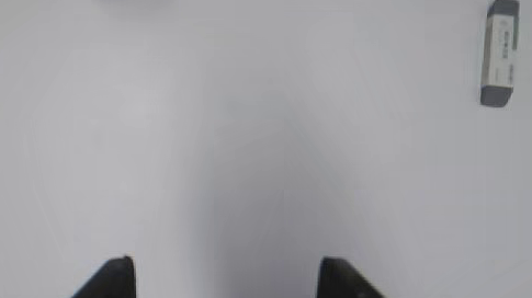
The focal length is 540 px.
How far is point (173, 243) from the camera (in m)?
0.333
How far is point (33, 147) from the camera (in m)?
0.340
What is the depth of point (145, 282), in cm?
33.1
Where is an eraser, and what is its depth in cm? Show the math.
Position in the image: (502, 18)
Edges: (485, 51), (514, 54)
Apparent size = √((514 - 485)² + (54 - 51)²) = 29 px
True size ≈ 1.7 cm
Distance = focal length · true size / apparent size = 540 · 1.7 / 29 = 31.7 cm
